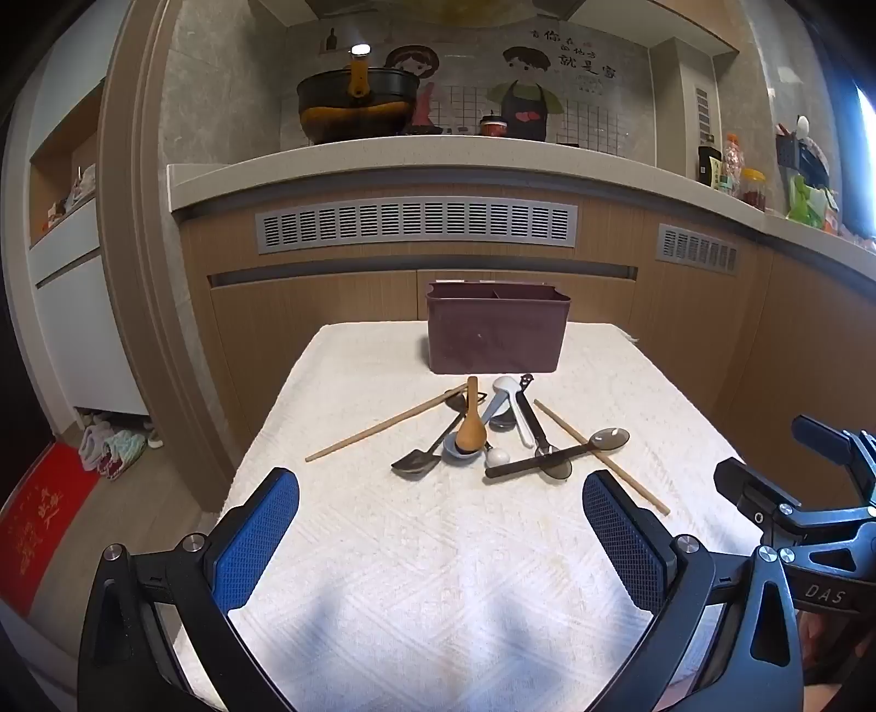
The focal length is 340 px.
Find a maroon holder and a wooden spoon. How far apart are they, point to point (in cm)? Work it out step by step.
Maroon holder: pixel (485, 327), depth ~ 41.5 cm
Wooden spoon: pixel (472, 434), depth ~ 32.0 cm
Offset across the image ~ 11.7 cm
Depth offset = 41.5 - 32.0 = 9.5 cm
Distance = sqrt(offset across the image**2 + depth offset**2) = sqrt(11.7**2 + 9.5**2) = 15.1 cm
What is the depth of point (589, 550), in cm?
21.2
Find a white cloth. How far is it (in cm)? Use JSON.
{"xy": [448, 589], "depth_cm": 19.3}
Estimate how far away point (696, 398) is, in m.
0.741
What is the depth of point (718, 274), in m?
0.568
